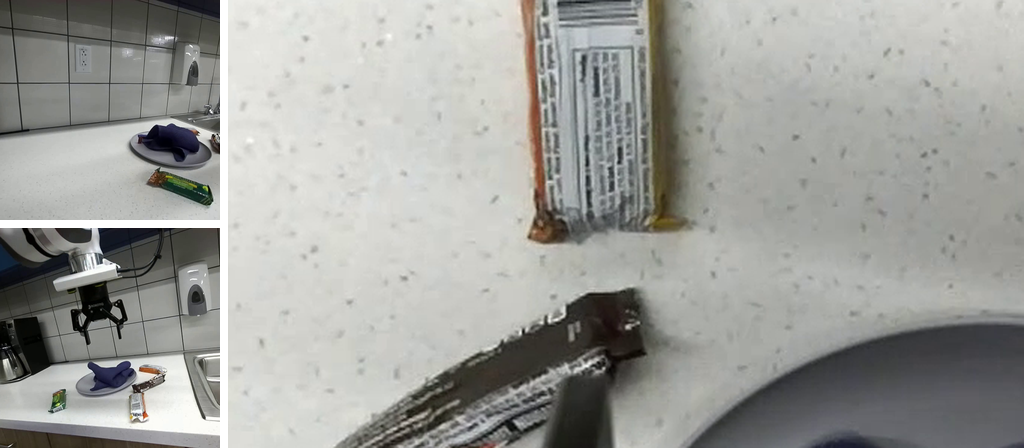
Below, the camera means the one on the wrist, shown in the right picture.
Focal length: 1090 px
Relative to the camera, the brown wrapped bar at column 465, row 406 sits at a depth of 0.368m.
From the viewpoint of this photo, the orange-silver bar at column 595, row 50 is 0.325m away.
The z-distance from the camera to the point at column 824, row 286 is 0.374m.
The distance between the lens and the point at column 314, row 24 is 0.354m.
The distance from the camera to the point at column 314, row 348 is 0.392m.
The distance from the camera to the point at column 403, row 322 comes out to 0.387m.
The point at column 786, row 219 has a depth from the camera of 0.366m.
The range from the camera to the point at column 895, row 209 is 0.363m.
